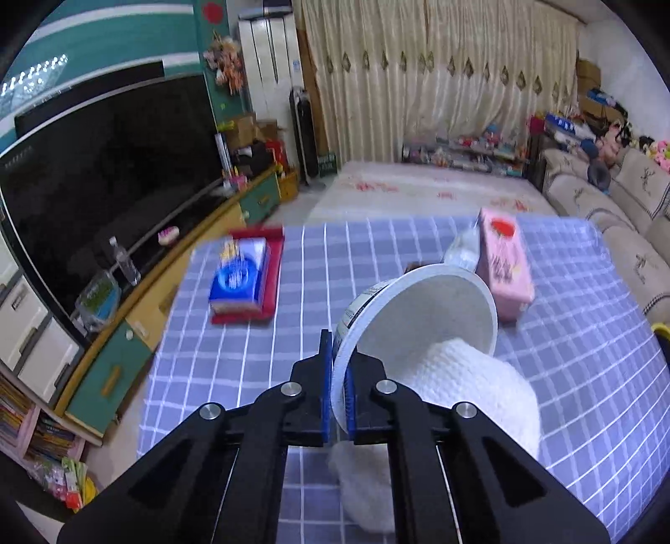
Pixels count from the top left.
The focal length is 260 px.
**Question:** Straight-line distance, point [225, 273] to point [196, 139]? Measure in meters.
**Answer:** 1.589 m.

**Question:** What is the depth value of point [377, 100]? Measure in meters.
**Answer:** 2.089 m.

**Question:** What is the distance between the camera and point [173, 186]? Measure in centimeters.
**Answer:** 125.1 cm.

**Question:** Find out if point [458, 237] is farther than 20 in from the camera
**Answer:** No.

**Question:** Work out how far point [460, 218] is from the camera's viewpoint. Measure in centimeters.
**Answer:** 28.5 cm.

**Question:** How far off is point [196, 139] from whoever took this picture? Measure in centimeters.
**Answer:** 131.3 cm.

